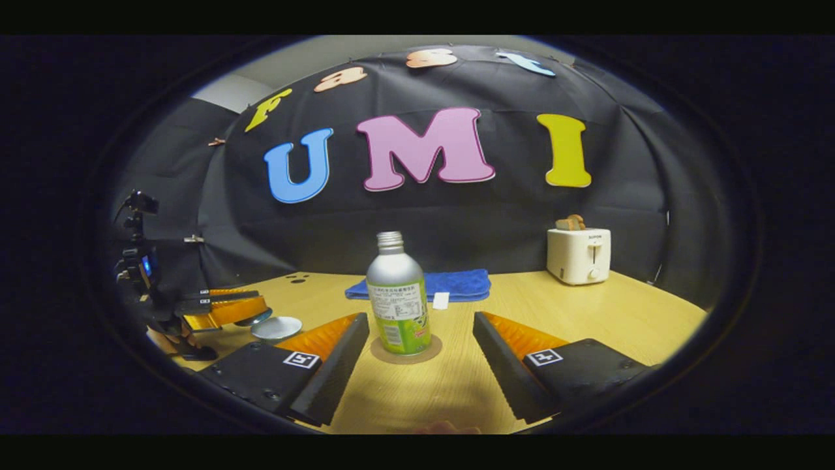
(1) If a sheet slid horizontally across the camera's lens and covered the bottle at pixel (x=395, y=282) before the white toaster, which side did it come in from, left or right?
Solution: left
(2) Does a push to the left in the image carry the white toaster toward or away from the bottle at pixel (x=395, y=282)?
Solution: toward
(3) Does the bottle at pixel (x=395, y=282) fail to be nearer the camera than the white toaster?
Solution: no
(4) Applying a synthetic depth-of-field filter focused right near the lens, which would lose more detail, the bottle at pixel (x=395, y=282) or the white toaster?
Solution: the white toaster
